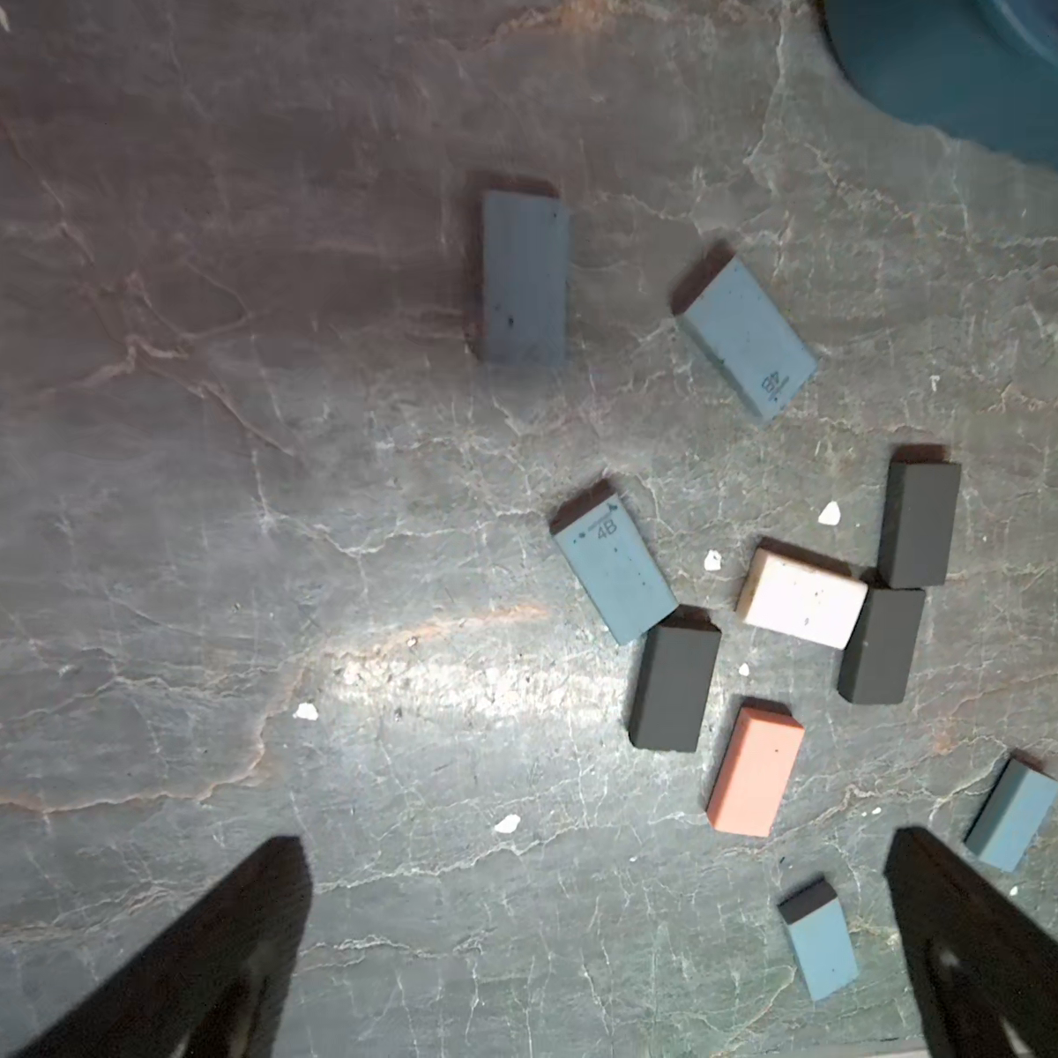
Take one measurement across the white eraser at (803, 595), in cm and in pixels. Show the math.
Actual size: about 2.5 cm
Edge pixels: (790, 634), (813, 566)
Size in pixels = sqrt((813 - 790)^2 + (634 - 566)^2) = 72 px
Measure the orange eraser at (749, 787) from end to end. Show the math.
Actual size: about 4.7 cm
Edge pixels: (734, 833), (775, 712)
Size in pixels = sqrt((775 - 734)^2 + (833 - 712)^2) = 128 px
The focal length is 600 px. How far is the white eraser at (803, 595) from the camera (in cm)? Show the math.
Depth = focal length * actual size / size in pixels = 600 * 2.5 / 72 = 20.8 cm
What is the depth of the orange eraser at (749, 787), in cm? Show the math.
Depth = focal length * actual size / size in pixels = 600 * 4.7 / 128 = 22.0 cm
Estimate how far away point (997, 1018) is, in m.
0.072
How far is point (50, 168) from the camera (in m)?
0.148
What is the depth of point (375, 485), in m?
0.182
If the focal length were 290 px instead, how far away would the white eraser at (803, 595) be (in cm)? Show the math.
Depth = focal length * actual size / size in pixels = 290 * 2.5 / 72 = 10.1 cm
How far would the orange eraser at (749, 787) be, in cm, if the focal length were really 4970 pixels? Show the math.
Depth = focal length * actual size / size in pixels = 4970 * 4.7 / 128 = 182.5 cm
